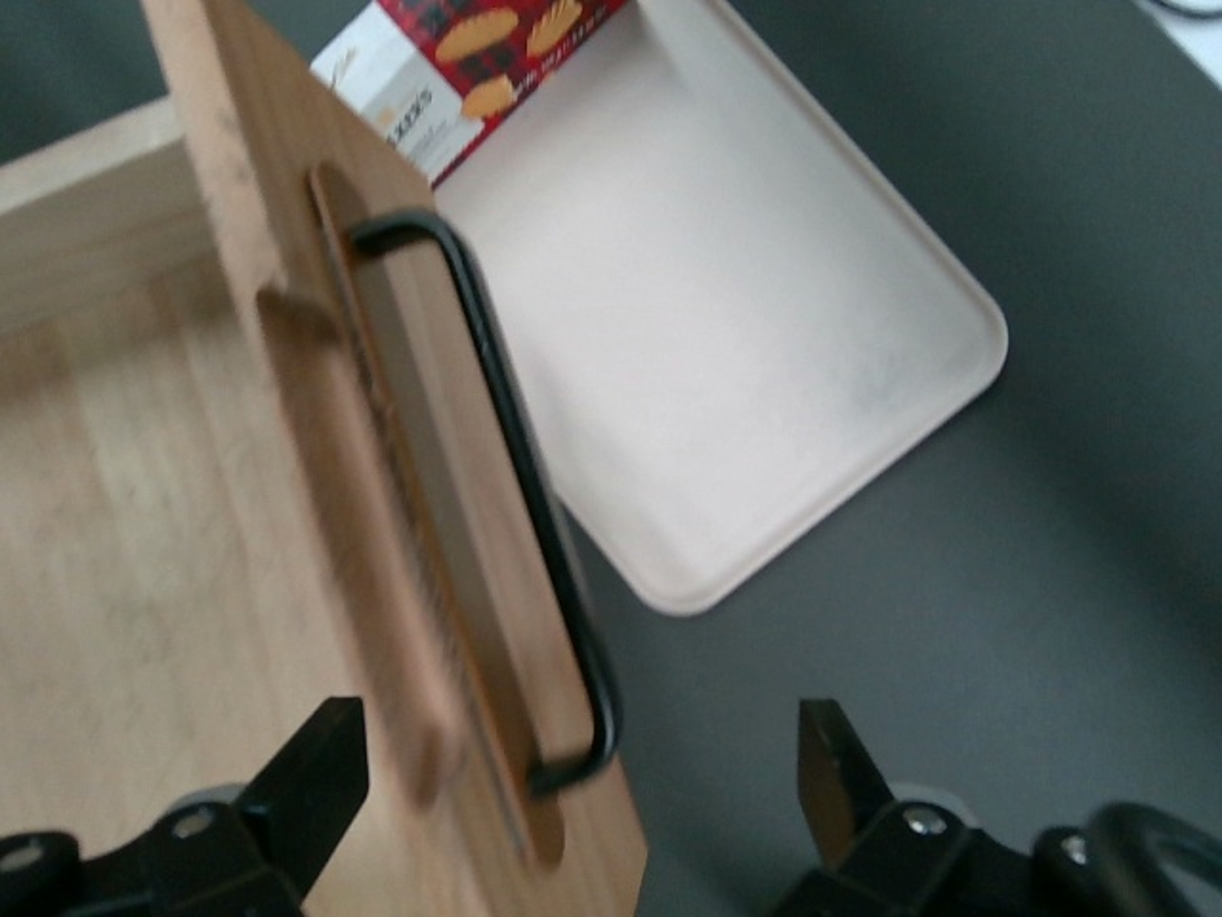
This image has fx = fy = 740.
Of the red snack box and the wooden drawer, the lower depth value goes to the wooden drawer.
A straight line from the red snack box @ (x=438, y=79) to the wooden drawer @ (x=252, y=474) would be 24.5 cm long.
